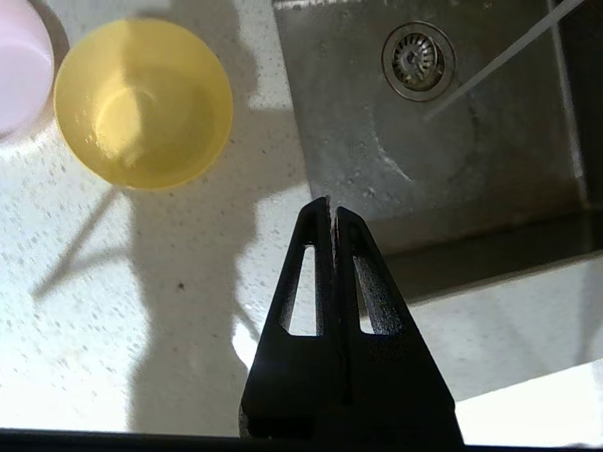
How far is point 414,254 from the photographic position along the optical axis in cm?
58.1

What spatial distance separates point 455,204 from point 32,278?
55.8 cm

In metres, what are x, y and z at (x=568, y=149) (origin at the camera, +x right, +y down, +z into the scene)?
(0.430, -0.124, 0.668)

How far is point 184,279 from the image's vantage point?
32.9 centimetres

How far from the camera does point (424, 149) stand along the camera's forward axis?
628 millimetres

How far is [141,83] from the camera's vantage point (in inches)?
12.62

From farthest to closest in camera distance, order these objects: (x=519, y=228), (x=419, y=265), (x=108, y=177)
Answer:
(x=519, y=228) → (x=419, y=265) → (x=108, y=177)

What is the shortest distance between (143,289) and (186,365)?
0.232 ft

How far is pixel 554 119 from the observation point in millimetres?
666

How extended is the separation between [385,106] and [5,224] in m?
0.506

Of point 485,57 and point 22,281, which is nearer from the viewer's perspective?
point 22,281

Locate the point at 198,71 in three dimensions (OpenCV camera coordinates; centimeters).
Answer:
(-7.9, -11.8, 31.0)

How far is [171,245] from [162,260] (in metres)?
0.014

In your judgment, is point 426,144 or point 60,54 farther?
point 426,144

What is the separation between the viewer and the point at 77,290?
0.312 meters

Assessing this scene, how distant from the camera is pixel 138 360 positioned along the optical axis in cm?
32.1

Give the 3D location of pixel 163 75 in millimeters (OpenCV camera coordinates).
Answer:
(-109, -119, 321)

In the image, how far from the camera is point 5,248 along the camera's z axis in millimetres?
302

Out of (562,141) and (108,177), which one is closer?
(108,177)

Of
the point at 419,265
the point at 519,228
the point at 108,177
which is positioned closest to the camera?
the point at 108,177

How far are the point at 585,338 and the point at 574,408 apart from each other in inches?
52.96

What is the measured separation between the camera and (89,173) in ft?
1.033

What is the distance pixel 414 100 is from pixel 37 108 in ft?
1.669
